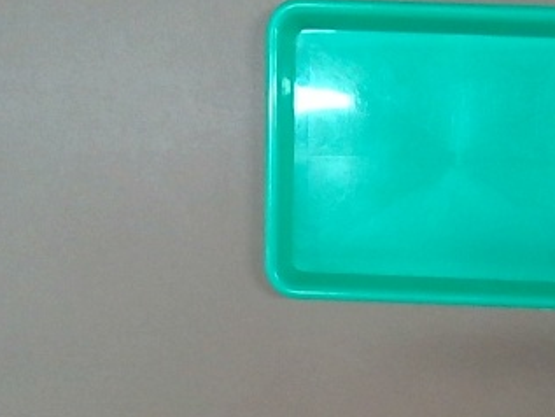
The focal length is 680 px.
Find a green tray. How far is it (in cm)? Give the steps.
Location: (279, 153)
Opposite edges: (460, 305), (470, 4)
Apparent size = √((470 − 460)² + (305 − 4)²) = 301 px
Actual size ≈ 25.3 cm
Depth = focal length × actual size ÷ apparent size = 680 × 25.3 ÷ 301 = 57.2 cm
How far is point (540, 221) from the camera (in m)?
0.611
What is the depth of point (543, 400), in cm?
64.8
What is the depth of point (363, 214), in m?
0.613
